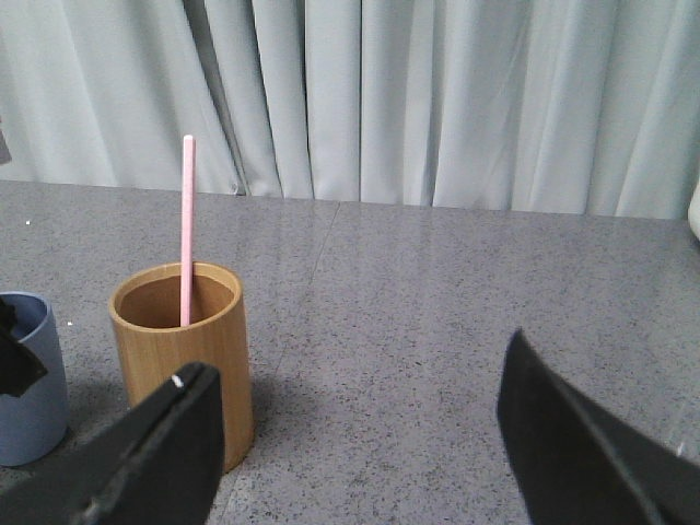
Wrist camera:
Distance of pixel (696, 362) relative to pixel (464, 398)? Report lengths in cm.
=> 22.3
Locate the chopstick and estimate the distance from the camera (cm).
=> (187, 229), 36.3 centimeters
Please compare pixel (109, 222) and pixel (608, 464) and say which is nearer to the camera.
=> pixel (608, 464)
